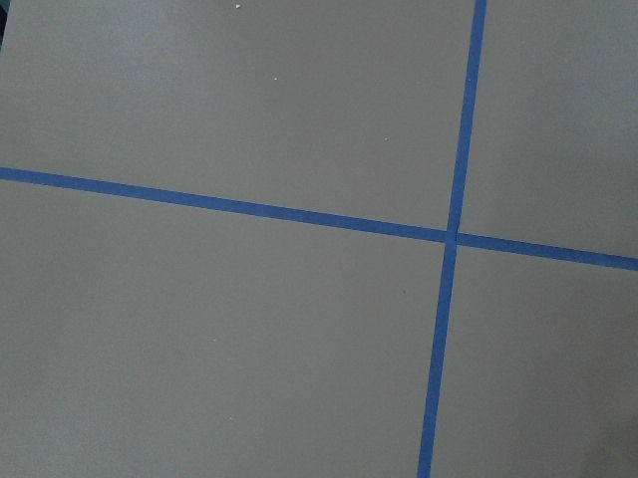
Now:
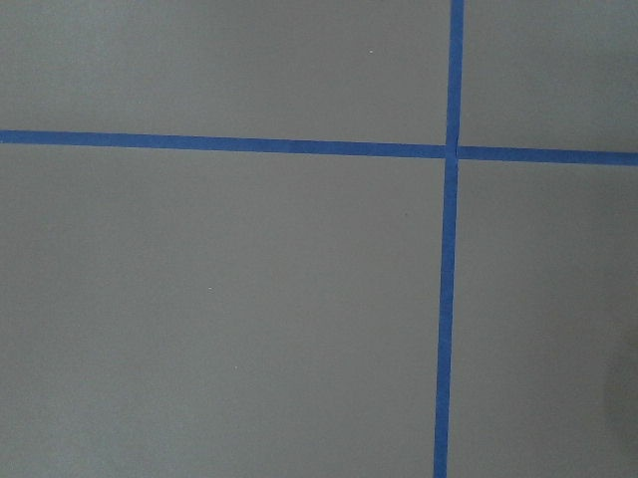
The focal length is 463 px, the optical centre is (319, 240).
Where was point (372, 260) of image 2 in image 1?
[368, 330]
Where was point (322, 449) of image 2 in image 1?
out of view
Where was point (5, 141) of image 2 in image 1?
[45, 184]
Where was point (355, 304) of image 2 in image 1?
[347, 370]
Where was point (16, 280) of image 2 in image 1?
[36, 312]
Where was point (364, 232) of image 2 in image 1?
[363, 303]
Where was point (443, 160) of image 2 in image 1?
[443, 244]
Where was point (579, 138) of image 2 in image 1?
[572, 238]
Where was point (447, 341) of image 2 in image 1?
[431, 416]
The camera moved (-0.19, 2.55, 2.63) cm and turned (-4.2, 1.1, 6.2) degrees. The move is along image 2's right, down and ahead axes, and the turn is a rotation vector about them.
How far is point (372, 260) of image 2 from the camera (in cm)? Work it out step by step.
Same point in image 1: (368, 330)
Lens distortion: small
Without the rotation = (368, 330) rotated by (4.2, -1.1, -6.2) degrees = (366, 290)
Parallax in y = 290 - 260 = 30 px
Pixels from centre = 290 - 240 = 50 px
Depth = (focal length * move down - pixels from centre * move ahead) / parallax = (463 * 2.55 - 50 * 2.63) / 30 = (1180.65 - 131.5) / 30 = 1049.15 / 30 = 35.0 cm
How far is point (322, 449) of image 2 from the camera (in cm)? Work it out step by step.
Same point in image 1: out of view, so can't triangulate
Estimated depth: about 34.8 cm
